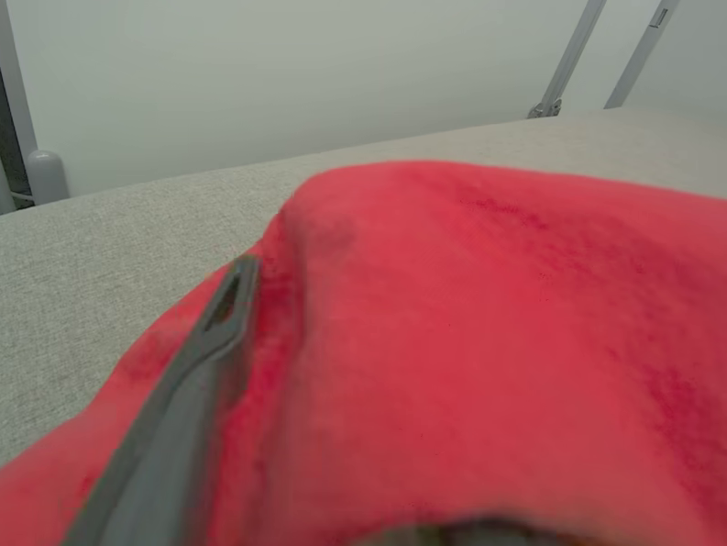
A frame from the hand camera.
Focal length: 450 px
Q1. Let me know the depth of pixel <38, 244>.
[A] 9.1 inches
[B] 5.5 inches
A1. A

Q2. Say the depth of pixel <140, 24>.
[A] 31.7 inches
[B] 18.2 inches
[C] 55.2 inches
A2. B

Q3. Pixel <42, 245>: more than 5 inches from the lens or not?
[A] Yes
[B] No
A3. A

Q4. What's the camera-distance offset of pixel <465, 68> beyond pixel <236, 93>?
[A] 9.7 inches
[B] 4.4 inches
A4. A

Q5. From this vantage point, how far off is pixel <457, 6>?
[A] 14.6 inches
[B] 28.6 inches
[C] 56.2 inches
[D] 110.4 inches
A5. B

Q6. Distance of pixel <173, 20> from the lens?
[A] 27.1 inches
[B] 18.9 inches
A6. B

